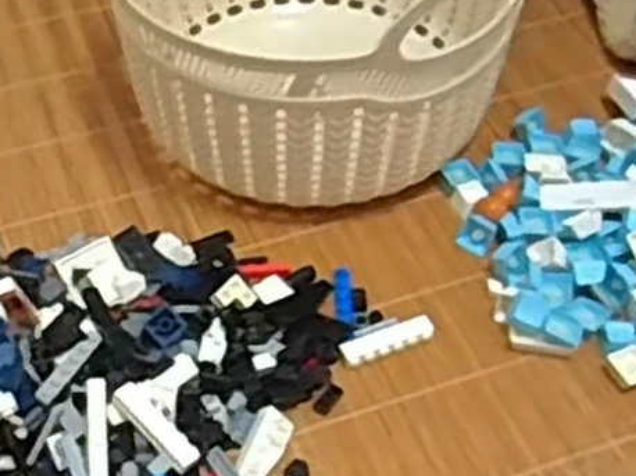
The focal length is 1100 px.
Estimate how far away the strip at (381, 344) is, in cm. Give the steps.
Opposite edges: (340, 355), (433, 322)
True size ≈ 4.8 cm
Size in the image = √((433 − 340)² + (355 − 322)²) = 99 px
Depth = focal length × true size / size in the image = 1100 × 4.8 / 99 = 53.3 cm
